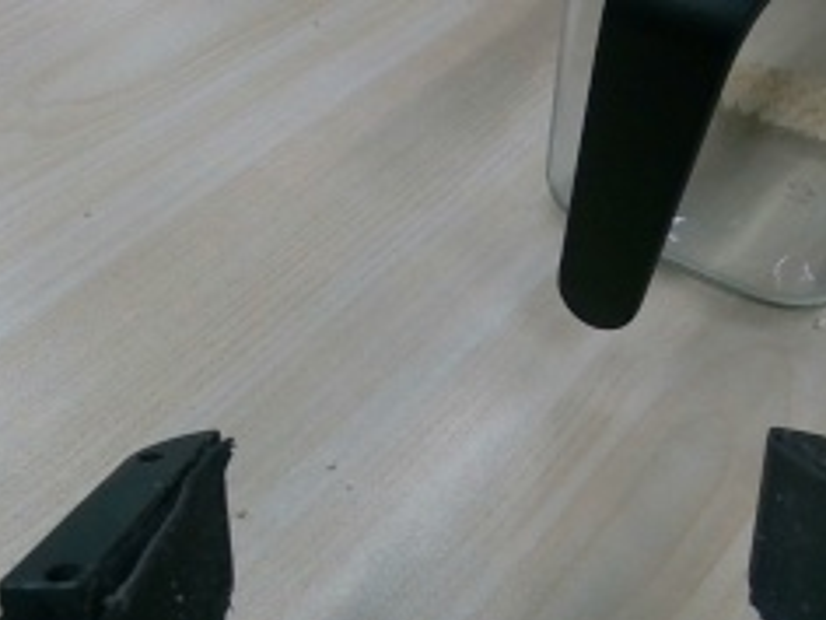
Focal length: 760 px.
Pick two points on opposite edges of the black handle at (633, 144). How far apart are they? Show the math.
Physical size ≈ 1.7 cm
Opposite edges: (586, 124), (692, 169)
Apparent size = sqrt((692 - 586)^2 + (169 - 124)^2) = 115 px
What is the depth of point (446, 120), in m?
0.200
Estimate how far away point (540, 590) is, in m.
0.130
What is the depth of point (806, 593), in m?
0.086
